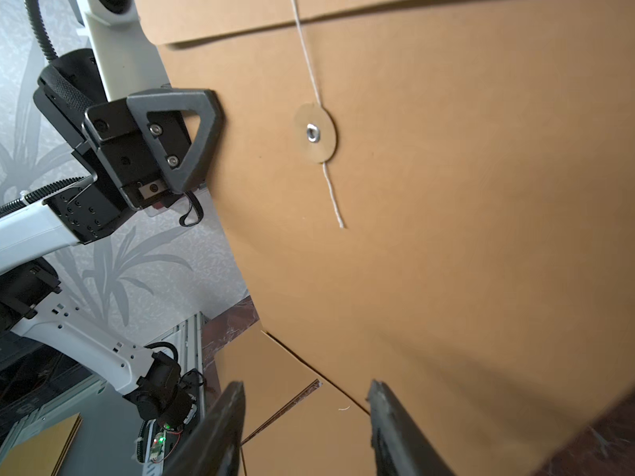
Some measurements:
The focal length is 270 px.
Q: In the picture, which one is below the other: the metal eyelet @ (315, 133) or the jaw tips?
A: The jaw tips
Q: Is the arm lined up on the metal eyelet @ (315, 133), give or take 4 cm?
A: No
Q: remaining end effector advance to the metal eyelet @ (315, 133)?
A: 5.9 cm
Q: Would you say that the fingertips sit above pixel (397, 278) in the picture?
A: No
